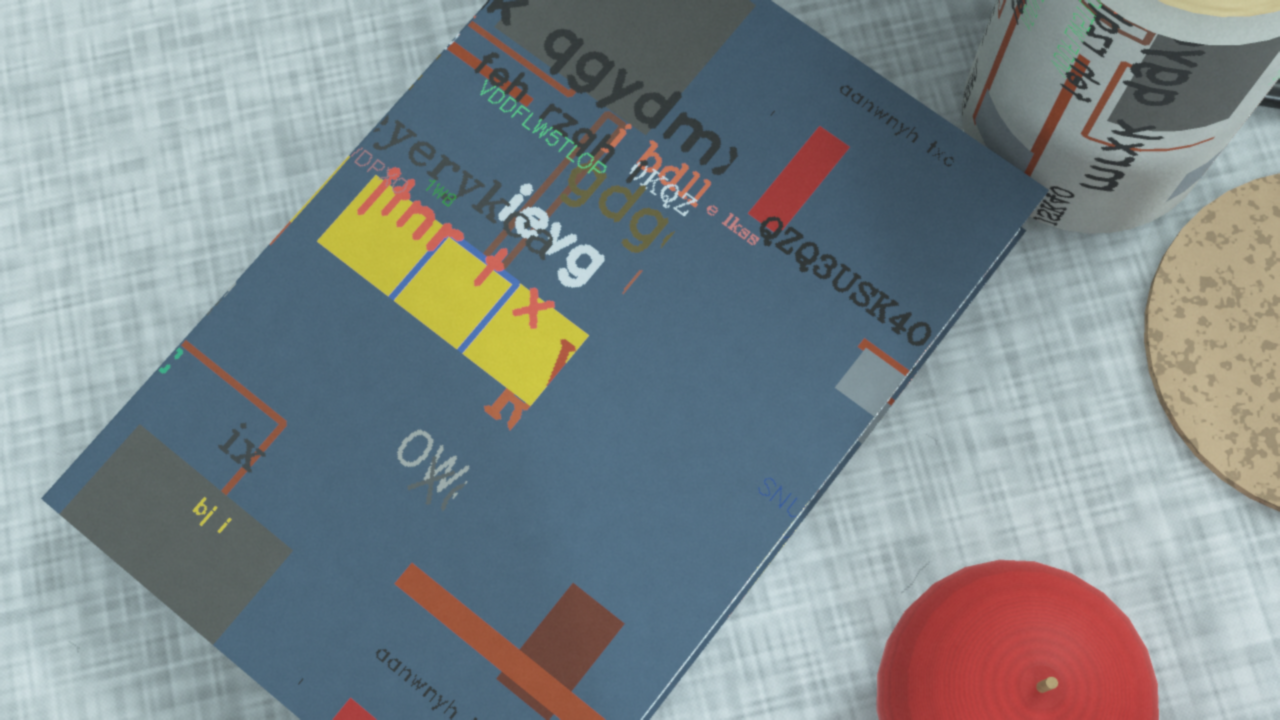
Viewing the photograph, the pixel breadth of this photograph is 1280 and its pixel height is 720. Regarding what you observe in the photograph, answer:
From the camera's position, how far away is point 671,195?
424 mm

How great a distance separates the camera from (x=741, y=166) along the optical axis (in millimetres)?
426

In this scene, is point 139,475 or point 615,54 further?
point 615,54

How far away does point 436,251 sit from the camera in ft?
1.38

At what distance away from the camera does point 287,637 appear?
395 mm

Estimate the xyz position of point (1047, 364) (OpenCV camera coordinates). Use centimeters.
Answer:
(11.0, 0.1, 44.0)

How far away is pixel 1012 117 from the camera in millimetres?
411

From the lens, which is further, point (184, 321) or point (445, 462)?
point (184, 321)

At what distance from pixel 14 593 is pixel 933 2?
0.30 metres

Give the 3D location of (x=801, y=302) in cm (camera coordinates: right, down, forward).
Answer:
(4.1, -1.5, 41.5)

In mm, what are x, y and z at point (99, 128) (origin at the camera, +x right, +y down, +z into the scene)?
(-156, -67, 468)

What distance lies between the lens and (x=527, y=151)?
429 mm

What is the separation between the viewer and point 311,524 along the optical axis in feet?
1.32

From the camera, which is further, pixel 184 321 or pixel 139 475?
pixel 184 321

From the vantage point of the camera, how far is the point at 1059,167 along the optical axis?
0.41m

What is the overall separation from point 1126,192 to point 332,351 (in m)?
0.21

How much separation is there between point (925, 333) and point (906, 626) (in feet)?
0.25

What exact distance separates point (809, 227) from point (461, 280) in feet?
0.30

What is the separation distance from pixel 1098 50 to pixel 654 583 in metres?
0.16

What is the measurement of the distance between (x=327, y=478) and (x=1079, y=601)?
0.18m

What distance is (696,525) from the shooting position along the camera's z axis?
1.311ft
